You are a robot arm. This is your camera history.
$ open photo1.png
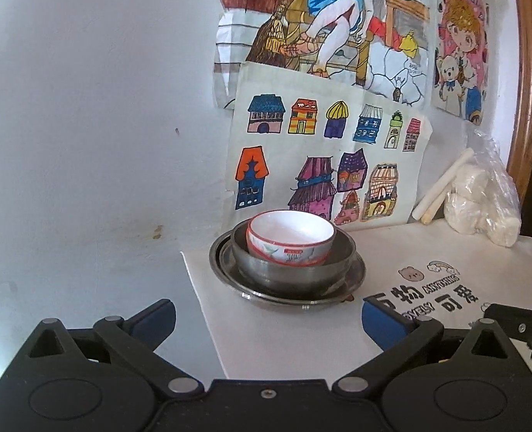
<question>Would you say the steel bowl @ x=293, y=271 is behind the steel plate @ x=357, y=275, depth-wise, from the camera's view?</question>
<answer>no</answer>
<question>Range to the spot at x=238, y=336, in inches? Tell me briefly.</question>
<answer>9.4 inches, roughly.</answer>
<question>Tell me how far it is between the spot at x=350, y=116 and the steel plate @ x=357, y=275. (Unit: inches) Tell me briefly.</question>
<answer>Best guess: 9.0 inches.</answer>
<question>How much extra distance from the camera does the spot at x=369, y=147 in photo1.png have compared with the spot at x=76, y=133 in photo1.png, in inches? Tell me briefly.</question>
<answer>6.7 inches, approximately.</answer>
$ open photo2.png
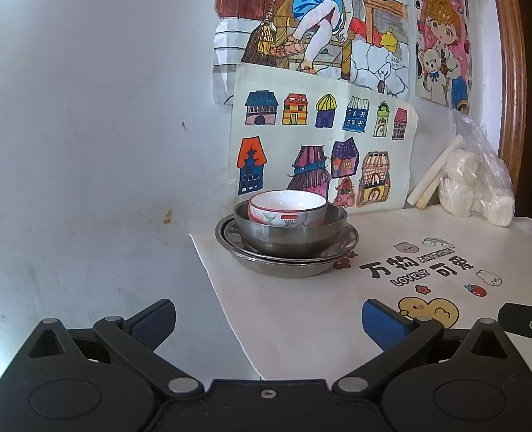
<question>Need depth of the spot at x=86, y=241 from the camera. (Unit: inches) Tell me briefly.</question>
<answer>It's roughly 13.2 inches from the lens.</answer>
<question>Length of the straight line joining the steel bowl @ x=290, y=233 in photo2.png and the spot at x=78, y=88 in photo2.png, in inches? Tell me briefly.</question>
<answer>12.2 inches</answer>
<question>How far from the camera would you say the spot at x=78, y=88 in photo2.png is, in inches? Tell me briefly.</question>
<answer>Around 10.8 inches.</answer>
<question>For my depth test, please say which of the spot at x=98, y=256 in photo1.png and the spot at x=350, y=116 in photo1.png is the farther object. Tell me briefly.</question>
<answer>Looks like the spot at x=350, y=116 in photo1.png.</answer>
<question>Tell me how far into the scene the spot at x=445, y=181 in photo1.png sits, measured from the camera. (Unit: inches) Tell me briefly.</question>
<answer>Approximately 20.8 inches.</answer>
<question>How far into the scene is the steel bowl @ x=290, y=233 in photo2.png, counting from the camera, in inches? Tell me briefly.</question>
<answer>Its depth is about 11.1 inches.</answer>
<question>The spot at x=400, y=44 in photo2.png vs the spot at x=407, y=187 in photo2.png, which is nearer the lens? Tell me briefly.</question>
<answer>I'd say the spot at x=400, y=44 in photo2.png.</answer>
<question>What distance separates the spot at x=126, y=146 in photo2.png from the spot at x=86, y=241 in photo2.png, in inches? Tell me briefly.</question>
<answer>I'd say 5.5 inches.</answer>
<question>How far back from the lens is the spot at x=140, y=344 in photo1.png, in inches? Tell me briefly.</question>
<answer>The depth is 2.9 inches.</answer>
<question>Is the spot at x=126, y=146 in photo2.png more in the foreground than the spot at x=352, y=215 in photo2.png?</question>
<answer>yes</answer>
